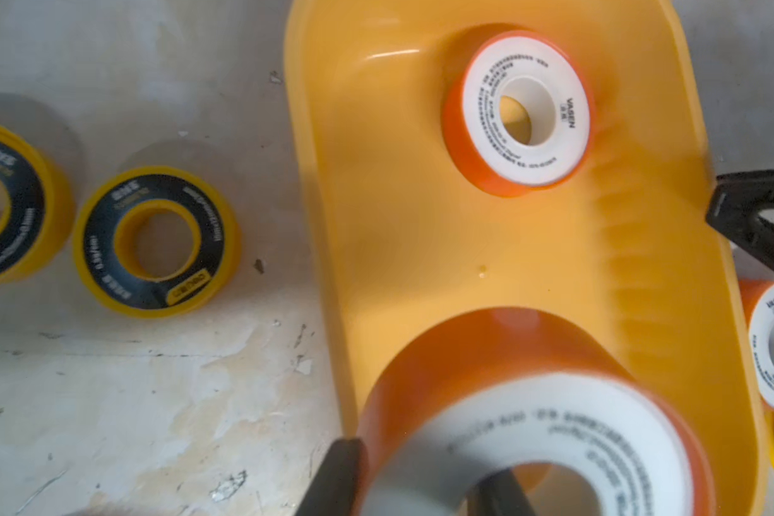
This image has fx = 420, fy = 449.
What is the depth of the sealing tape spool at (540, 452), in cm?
7.6
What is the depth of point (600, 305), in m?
0.22
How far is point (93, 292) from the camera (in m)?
0.15
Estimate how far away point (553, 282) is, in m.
0.22
